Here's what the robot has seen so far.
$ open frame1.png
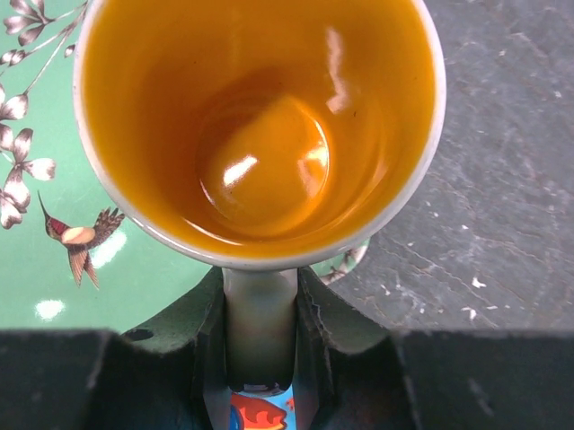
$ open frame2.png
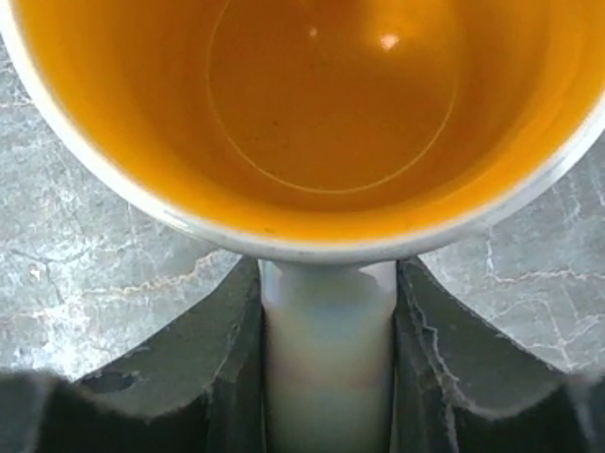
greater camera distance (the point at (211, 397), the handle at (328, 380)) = the handle at (328, 380)
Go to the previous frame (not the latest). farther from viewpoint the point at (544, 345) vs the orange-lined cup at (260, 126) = the orange-lined cup at (260, 126)
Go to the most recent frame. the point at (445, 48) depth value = 150 millimeters
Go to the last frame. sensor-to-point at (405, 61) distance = 152 millimeters
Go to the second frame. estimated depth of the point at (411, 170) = 150 millimeters
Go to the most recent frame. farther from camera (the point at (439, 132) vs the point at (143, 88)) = the point at (439, 132)
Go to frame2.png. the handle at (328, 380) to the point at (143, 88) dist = 58 millimeters
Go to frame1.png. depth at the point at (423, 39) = 95 millimeters
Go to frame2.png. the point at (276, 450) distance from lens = 110 millimeters
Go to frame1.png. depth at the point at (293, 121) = 154 millimeters
